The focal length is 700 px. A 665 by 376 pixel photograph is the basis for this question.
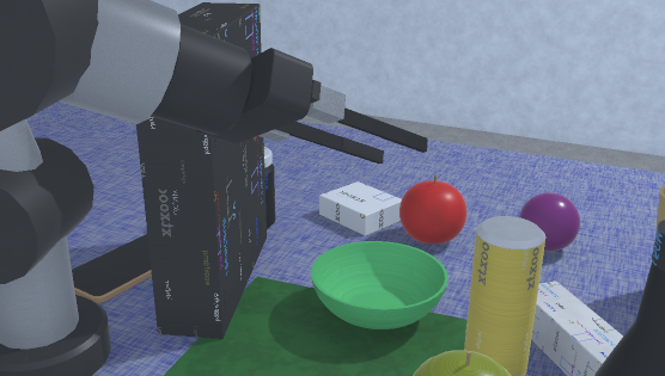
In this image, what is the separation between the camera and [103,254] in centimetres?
76.3

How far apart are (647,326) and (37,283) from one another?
0.434 meters

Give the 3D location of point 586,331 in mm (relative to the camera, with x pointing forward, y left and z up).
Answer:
(585, -212, -120)

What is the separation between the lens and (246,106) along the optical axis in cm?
39.0

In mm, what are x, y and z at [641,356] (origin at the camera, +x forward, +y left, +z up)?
(339, -150, -82)

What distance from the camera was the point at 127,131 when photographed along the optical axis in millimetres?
1185

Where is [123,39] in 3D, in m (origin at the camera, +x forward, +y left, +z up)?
(0.337, 0.101, 0.072)

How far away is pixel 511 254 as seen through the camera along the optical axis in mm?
526

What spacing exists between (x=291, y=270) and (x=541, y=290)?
26.0 centimetres

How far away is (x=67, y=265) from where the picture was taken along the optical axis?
1.867 ft

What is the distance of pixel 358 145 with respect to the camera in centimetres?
49.2

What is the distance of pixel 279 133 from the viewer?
45.3cm

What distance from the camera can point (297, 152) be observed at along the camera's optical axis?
1099 mm

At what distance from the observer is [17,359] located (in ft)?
1.792
